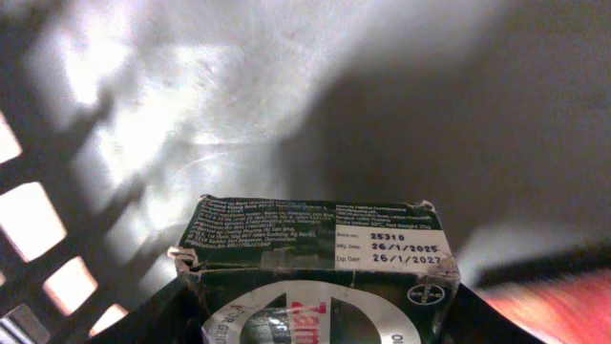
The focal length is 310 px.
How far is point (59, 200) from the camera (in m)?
0.112
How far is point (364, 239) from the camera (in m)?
0.068
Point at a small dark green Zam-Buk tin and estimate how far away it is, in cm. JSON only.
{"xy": [306, 271], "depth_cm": 6.2}
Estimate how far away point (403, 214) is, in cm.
7.5
